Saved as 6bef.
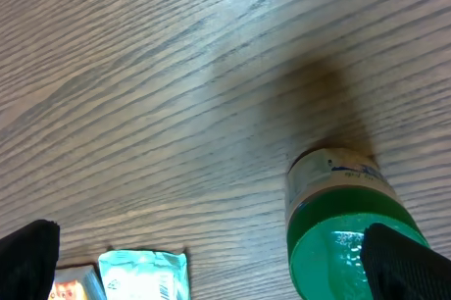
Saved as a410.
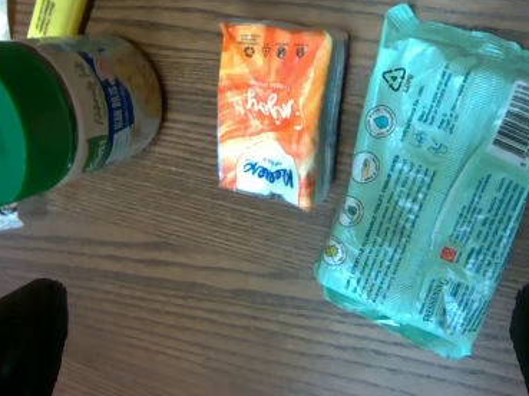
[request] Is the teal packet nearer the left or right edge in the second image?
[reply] right
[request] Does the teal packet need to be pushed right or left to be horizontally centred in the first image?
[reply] right
